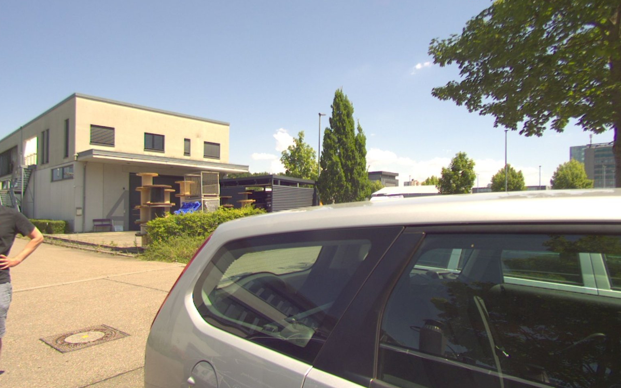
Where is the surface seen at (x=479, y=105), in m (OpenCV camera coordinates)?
(4.36, -2.23, 10.85)

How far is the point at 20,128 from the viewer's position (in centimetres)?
3657

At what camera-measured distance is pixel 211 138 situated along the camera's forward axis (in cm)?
3388

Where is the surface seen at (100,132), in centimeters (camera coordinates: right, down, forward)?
(-1466, -419, 2728)

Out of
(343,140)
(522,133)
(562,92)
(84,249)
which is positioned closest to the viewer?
(562,92)

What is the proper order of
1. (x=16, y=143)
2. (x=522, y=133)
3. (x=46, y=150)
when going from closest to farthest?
(x=522, y=133) → (x=46, y=150) → (x=16, y=143)

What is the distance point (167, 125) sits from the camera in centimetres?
3090

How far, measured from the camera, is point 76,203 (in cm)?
2589

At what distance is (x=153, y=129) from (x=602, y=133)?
90.3 feet

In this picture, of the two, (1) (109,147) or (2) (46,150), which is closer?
(1) (109,147)

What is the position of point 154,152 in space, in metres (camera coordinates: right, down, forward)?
(-11.94, -3.10, 30.04)

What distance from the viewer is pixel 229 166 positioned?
31492mm

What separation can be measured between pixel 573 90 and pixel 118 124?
27.5 metres

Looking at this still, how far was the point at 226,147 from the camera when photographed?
115ft

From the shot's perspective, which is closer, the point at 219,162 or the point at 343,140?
the point at 343,140

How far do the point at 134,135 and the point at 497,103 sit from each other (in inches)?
1006

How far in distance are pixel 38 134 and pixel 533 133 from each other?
35.8m

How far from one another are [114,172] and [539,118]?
26.1 metres

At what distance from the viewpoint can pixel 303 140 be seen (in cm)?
3494

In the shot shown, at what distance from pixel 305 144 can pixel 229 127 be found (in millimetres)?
6885

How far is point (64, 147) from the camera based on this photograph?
90.9ft

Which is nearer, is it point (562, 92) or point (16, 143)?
point (562, 92)

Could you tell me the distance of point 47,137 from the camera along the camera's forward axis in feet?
101
